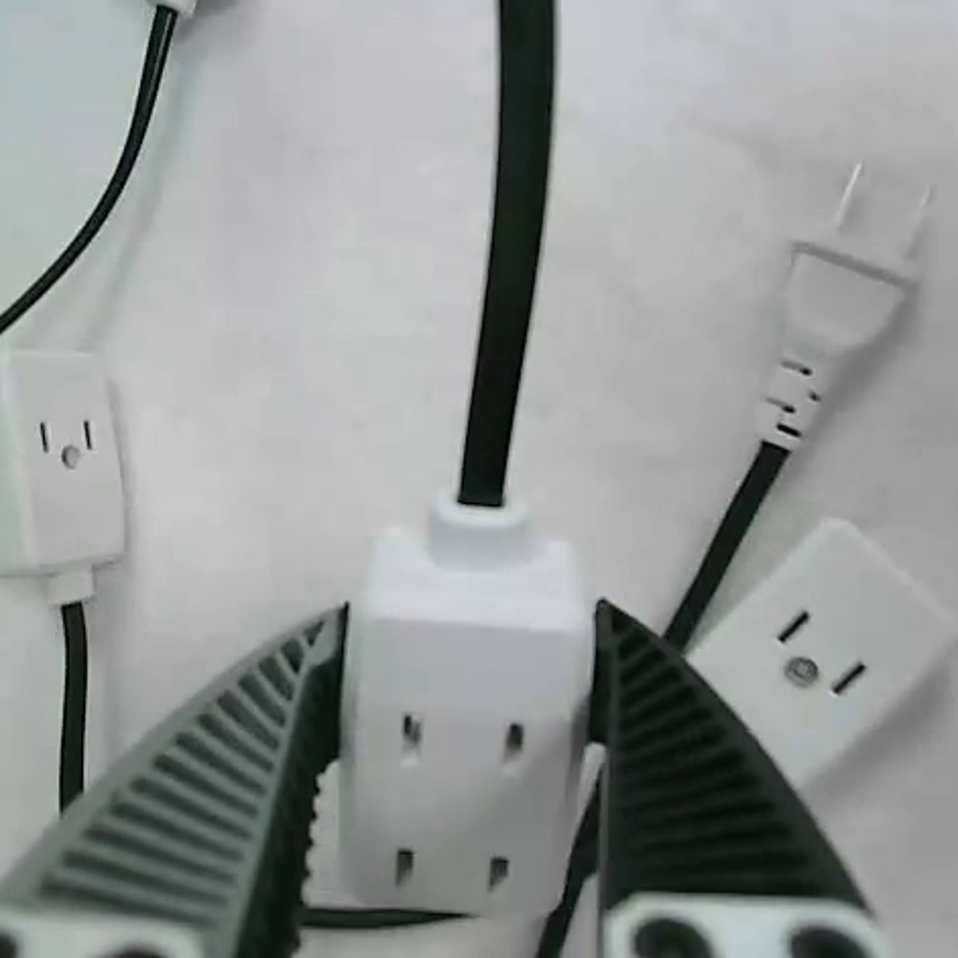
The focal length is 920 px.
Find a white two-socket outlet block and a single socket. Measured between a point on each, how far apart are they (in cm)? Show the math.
White two-socket outlet block: pixel (464, 743), depth ≈ 11.0 cm
Single socket: pixel (49, 464), depth ≈ 18.5 cm
Difference in the image plane ≈ 8.5 cm
Depth difference = 18.5 − 11.0 = 7.5 cm
Total distance = √(difference in the image plane² + depth difference²) = √(8.5² + 7.5²) = 11.3 cm
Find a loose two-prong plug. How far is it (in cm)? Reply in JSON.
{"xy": [847, 291], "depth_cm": 15.8}
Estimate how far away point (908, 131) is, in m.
0.154
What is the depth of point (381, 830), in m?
0.115
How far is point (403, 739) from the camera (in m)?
0.111
